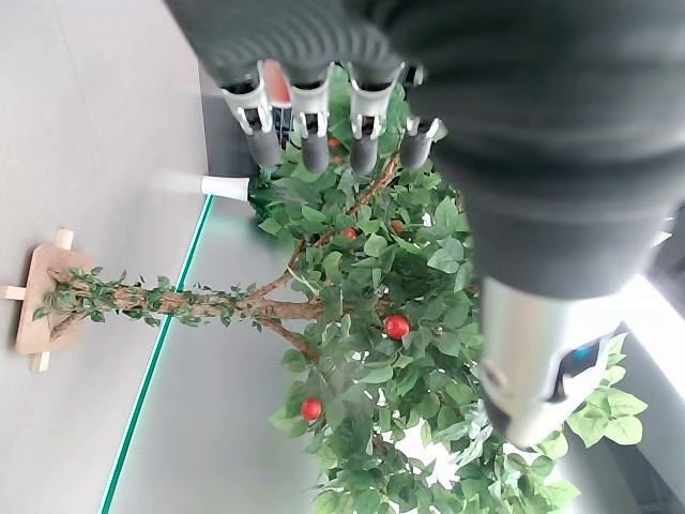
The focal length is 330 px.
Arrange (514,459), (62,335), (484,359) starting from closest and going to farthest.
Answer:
(484,359) → (514,459) → (62,335)

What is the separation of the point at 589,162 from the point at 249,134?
0.129 metres

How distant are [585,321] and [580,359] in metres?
0.010

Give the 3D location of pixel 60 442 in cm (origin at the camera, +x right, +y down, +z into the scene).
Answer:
(-64.7, 37.1, 75.1)

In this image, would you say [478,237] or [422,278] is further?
[422,278]

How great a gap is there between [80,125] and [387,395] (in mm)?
947

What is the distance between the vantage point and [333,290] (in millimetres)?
697

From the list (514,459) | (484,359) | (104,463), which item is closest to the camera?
(484,359)

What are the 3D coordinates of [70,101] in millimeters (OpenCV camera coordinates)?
(-640, -402, 768)

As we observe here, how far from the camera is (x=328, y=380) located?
663mm

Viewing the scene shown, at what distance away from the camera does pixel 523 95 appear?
1.99 inches

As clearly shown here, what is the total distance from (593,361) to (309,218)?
0.709 meters

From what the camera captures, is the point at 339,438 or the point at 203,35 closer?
the point at 203,35

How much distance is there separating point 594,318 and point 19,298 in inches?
34.49

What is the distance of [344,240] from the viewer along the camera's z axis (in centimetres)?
75.4

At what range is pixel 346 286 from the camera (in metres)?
0.705

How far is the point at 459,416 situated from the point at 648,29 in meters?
0.564

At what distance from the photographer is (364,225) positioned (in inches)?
28.76

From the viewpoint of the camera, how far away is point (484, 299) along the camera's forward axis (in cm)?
7.7

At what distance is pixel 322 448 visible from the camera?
0.602 m

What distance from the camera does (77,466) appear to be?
807mm

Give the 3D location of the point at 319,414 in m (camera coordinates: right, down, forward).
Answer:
(-0.056, 0.255, 0.621)

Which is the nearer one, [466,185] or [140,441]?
[466,185]
